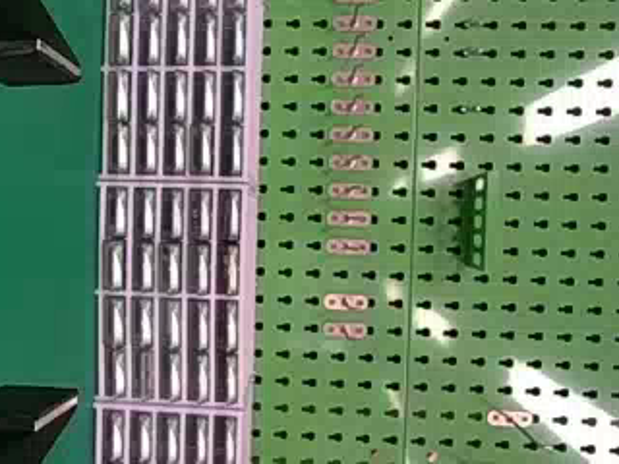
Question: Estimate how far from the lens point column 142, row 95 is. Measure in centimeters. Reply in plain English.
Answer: Measured from the camera, point column 142, row 95 is 59.6 cm away.

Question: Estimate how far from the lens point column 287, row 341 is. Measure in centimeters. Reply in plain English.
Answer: Measured from the camera, point column 287, row 341 is 75.4 cm away.

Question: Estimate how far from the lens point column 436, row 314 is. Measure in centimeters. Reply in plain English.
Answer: Measured from the camera, point column 436, row 314 is 75.9 cm away.

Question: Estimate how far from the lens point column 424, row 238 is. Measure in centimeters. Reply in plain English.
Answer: Measured from the camera, point column 424, row 238 is 75.8 cm away.

